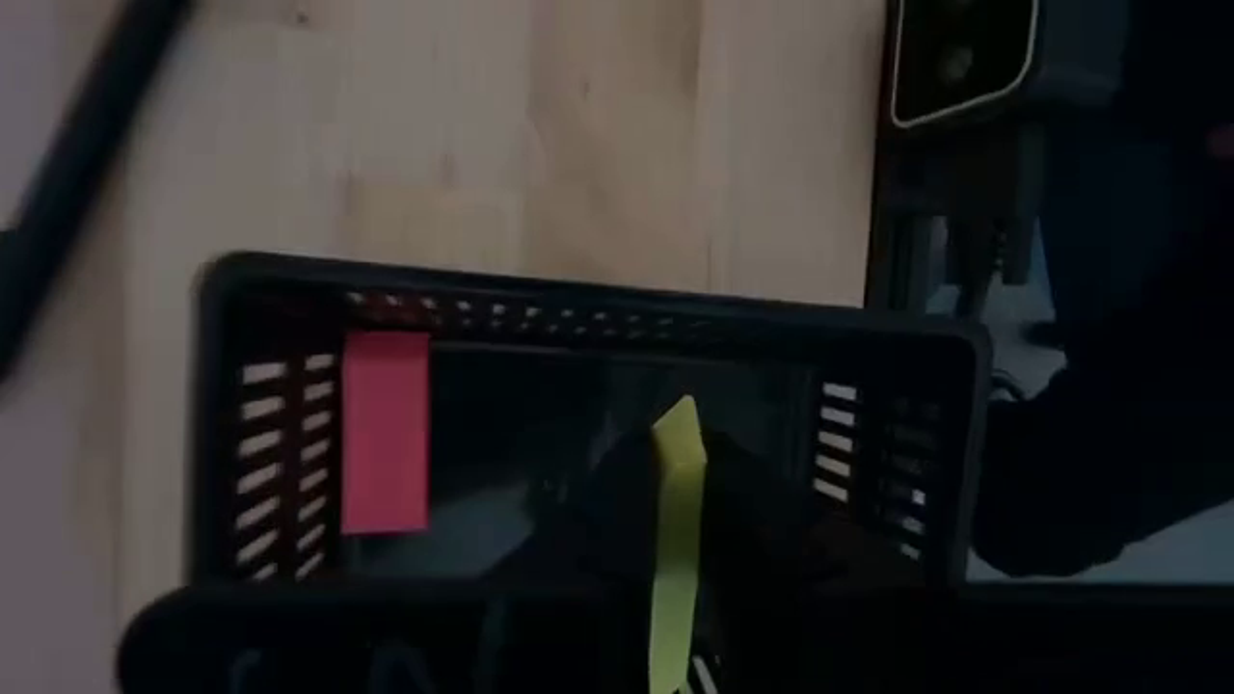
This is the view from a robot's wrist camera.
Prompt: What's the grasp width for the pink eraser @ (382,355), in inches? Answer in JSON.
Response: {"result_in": 0.7}

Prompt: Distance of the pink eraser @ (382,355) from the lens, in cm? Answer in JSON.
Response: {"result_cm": 14.6}

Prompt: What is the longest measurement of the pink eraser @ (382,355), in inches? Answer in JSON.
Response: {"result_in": 1.9}

